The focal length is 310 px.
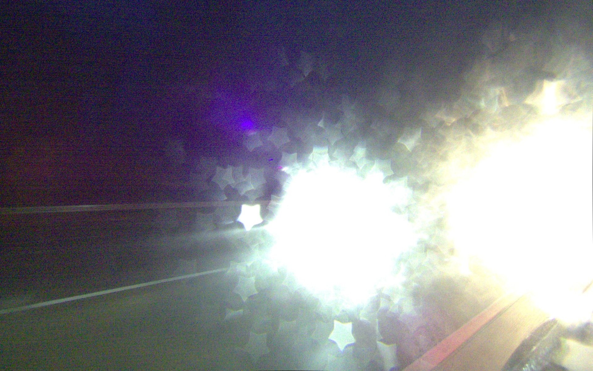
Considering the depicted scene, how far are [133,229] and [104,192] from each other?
3057 cm

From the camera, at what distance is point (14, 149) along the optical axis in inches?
885

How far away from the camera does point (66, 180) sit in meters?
23.2

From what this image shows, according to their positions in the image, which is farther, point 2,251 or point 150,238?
point 150,238

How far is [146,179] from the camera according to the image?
1061 inches

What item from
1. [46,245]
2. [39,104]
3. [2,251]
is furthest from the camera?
[39,104]

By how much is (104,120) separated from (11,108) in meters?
8.15

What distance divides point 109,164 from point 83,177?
46.9 ft

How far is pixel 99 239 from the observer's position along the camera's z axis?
335 inches

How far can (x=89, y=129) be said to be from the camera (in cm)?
3515

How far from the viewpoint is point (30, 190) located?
2105 centimetres

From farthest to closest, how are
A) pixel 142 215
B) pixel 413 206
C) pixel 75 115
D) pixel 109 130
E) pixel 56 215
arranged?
pixel 109 130
pixel 75 115
pixel 142 215
pixel 56 215
pixel 413 206

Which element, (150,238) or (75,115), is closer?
(150,238)

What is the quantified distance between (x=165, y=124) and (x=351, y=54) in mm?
32820

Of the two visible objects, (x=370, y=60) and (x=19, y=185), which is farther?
(x=19, y=185)

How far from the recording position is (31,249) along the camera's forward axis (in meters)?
7.01

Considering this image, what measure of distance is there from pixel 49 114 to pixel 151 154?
28633 mm

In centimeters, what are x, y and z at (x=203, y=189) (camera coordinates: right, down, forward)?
(-819, 70, 2824)

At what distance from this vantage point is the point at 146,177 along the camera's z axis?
2695 cm

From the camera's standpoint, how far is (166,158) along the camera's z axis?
7755 cm

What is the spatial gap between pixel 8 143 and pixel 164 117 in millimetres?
10853

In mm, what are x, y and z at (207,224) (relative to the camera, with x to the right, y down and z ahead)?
(-3517, 1676, 12670)

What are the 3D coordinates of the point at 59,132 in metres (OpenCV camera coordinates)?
(-16.69, -3.42, 21.93)
